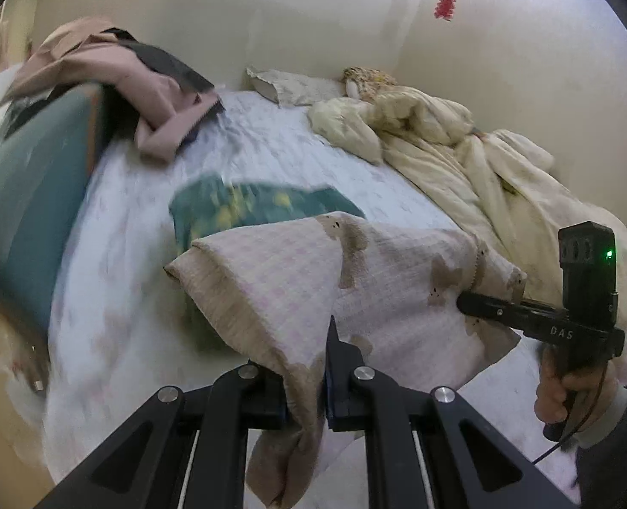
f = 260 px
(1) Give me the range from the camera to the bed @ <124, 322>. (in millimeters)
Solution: Its depth is about 262 millimeters.
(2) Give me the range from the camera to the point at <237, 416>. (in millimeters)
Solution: Its depth is about 59 millimeters.
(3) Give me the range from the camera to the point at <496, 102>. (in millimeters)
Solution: Its depth is about 870 millimeters.
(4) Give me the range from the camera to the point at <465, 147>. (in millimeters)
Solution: Its depth is about 763 millimeters.
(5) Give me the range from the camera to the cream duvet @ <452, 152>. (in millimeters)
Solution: Its depth is about 799 millimeters.
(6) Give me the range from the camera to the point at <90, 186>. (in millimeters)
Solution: Its depth is about 372 millimeters.
